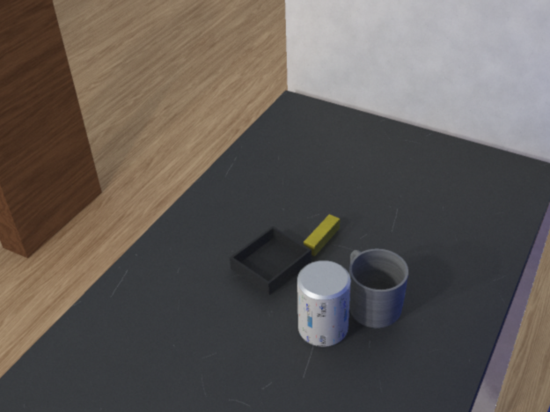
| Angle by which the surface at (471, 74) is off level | 90° |
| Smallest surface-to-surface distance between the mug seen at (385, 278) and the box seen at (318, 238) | 7.7 centimeters |
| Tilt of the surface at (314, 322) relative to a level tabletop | 90° |
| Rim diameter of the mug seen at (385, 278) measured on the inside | 7.9 centimeters |
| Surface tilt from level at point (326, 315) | 90° |
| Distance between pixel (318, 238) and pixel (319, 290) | 21.1 centimeters |
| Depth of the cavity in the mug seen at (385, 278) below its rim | 8.1 centimeters |
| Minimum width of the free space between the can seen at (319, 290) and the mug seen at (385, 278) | 1.0 centimeters |
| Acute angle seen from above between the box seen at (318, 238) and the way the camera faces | 37° |
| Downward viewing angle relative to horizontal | 41° |
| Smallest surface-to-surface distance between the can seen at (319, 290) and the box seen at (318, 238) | 11.4 centimeters |
